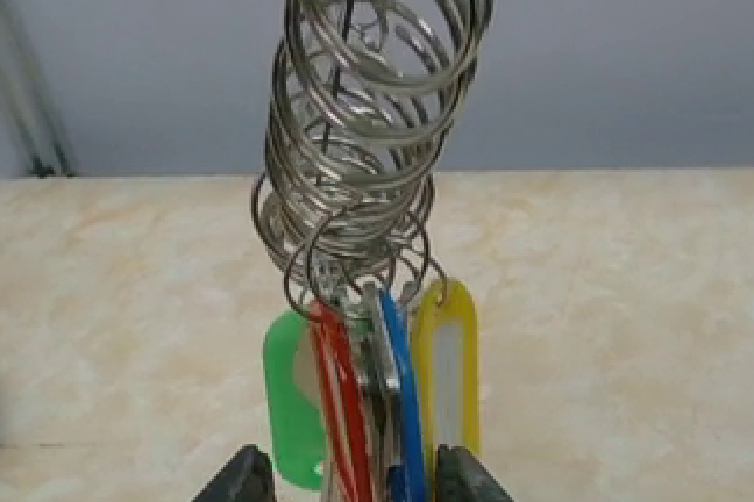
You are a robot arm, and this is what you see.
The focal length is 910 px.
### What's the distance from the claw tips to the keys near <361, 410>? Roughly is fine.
~2 centimeters.

